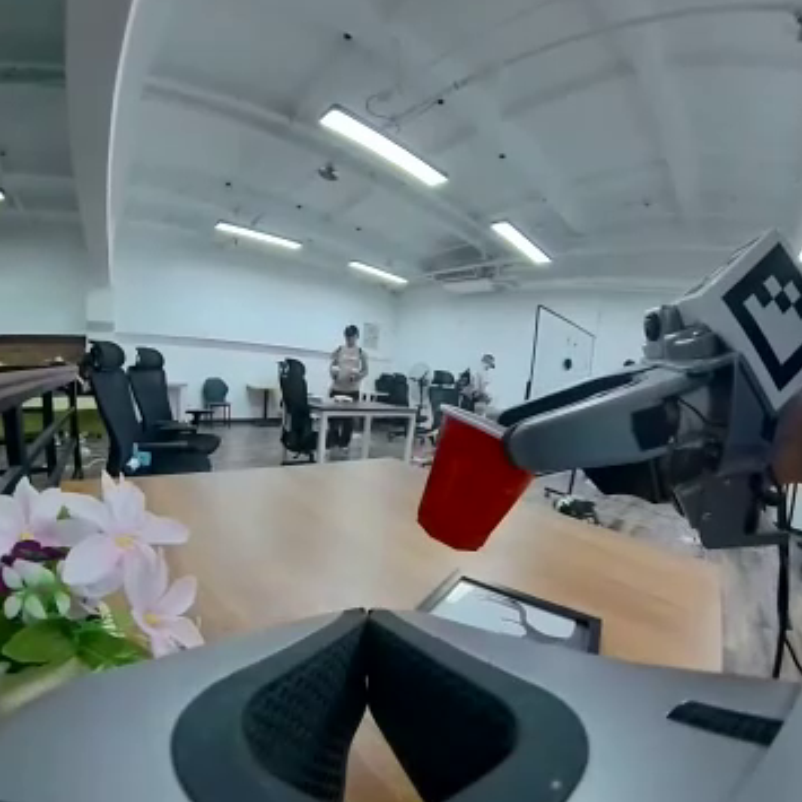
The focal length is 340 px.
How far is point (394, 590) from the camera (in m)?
0.423
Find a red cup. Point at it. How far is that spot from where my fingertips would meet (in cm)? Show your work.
Where the fingertips would meet: pixel (382, 606), depth ≈ 11.0 cm
Red cup: pixel (475, 480), depth ≈ 18.5 cm
Ahead = object depth − fingertip depth = 18.5 − 11.0 = 7.5 cm
Right of the fingertips ≈ 5.7 cm
Down from the fingertips ≈ -3.6 cm
Distance = √(ahead² + right² + down²) = √(7.5² + 5.7² + (-3.6)²) = 10.1 cm
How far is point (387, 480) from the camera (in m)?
0.939
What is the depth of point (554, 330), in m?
2.451
